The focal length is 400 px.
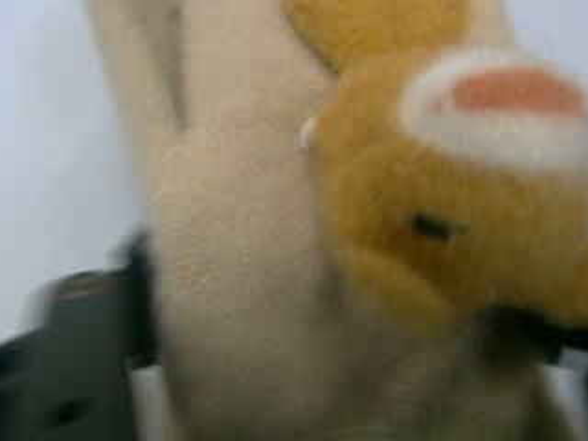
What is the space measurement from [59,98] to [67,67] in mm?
10

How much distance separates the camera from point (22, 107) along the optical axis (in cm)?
11.9

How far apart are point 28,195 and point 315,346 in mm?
93

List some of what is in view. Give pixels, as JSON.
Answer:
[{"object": "glove", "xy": [368, 212]}]

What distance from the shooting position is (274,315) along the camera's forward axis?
0.07 meters

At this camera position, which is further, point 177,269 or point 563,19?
point 563,19

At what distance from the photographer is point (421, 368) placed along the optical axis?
0.07 m

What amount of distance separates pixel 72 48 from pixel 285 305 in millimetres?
105

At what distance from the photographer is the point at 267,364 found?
0.07m

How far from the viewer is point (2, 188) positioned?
0.12 meters

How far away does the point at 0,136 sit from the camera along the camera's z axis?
117 mm

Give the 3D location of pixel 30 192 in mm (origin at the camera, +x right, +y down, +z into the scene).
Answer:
(-73, -8, 114)

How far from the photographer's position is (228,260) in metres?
0.07

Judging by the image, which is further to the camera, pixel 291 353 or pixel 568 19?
pixel 568 19

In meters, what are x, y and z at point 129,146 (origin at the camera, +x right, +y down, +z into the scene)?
(-0.046, -0.021, 0.114)

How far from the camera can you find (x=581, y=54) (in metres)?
0.11
